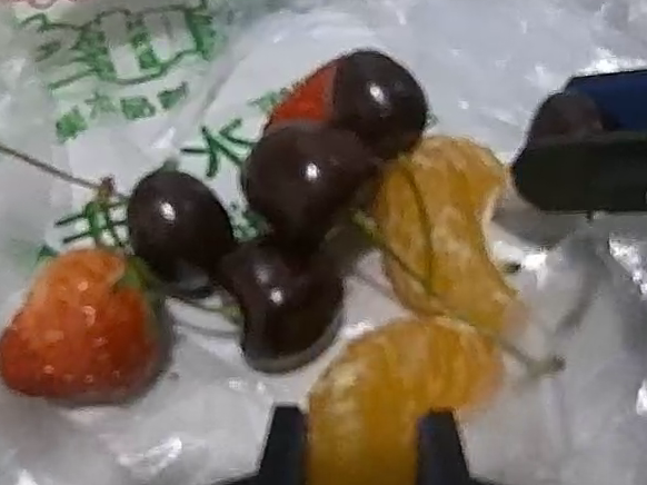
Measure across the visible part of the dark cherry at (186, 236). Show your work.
Real size ~ 2.5 cm
Opposite edges: (135, 185), (215, 265)
Apparent size = sqrt((215 - 135)**2 + (265 - 185)**2) = 113 px
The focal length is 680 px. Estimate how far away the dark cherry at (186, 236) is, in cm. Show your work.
Distance from the camera = focal length * real size / apparent size = 680 * 2.5 / 113 = 15.0 cm
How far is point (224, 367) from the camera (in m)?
0.147
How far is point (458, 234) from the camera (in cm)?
15.1
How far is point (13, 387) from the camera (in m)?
0.125
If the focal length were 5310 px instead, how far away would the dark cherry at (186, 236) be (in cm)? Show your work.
Distance from the camera = focal length * real size / apparent size = 5310 * 2.5 / 113 = 117.5 cm
